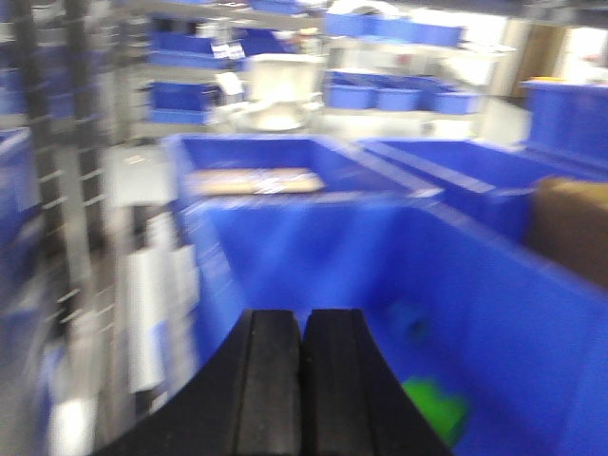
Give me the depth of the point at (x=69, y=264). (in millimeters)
around 649 mm
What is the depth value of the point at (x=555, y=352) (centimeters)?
around 44 cm
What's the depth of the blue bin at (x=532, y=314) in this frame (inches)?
around 18 in
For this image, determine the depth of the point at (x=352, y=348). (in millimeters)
around 96 mm
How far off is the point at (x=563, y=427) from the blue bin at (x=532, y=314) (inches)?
around 4 in
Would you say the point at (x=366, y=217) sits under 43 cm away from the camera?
no
